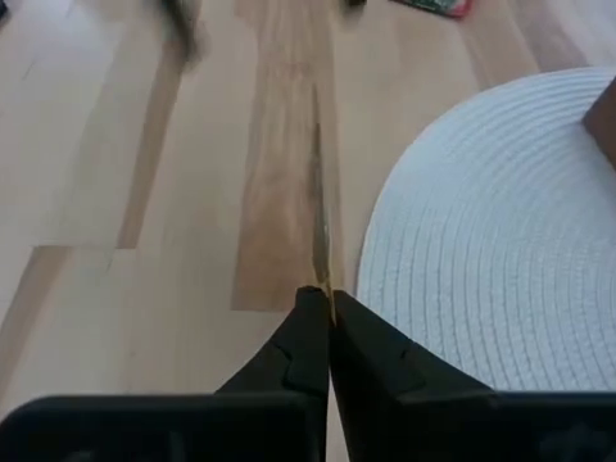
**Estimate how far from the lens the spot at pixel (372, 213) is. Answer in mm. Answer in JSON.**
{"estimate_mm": 192}

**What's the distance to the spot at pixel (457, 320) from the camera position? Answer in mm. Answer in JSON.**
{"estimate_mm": 165}

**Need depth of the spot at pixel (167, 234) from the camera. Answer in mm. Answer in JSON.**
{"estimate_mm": 179}

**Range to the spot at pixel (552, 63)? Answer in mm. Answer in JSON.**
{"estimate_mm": 269}

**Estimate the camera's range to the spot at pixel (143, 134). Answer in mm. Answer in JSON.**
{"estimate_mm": 210}

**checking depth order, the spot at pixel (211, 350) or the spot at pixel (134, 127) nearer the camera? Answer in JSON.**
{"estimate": "spot at pixel (211, 350)"}

